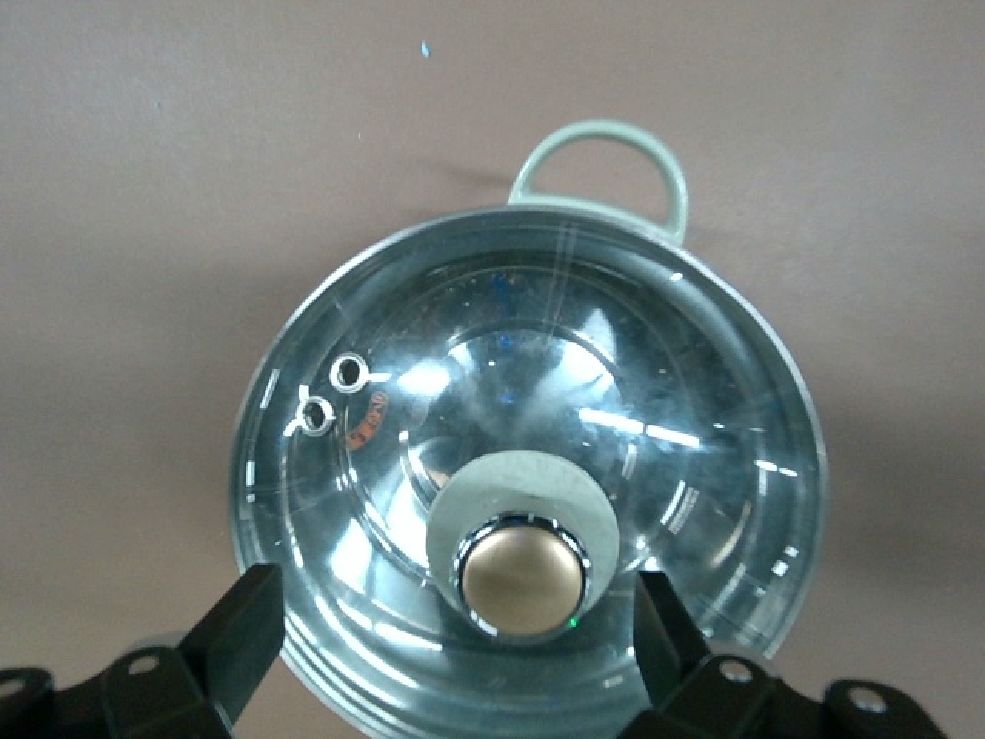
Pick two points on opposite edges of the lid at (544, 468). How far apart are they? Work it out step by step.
Real size: about 23.9 cm
Edges: (233, 468), (824, 468)
Size in the image = 824 - 233 = 591 px
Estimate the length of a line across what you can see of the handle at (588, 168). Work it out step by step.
Real size: about 9.4 cm
Edges: (529, 154), (687, 193)
Size in the image = sqrt((687 - 529)^2 + (193 - 154)^2) = 163 px
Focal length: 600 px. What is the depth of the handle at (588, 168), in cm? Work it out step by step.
Distance from the camera = focal length * real size / size in the image = 600 * 9.4 / 163 = 34.6 cm
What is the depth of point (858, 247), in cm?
34.9
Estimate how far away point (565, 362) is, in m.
0.30
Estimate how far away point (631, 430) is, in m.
0.30
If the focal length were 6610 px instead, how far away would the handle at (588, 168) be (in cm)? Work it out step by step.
Distance from the camera = focal length * real size / size in the image = 6610 * 9.4 / 163 = 381.2 cm
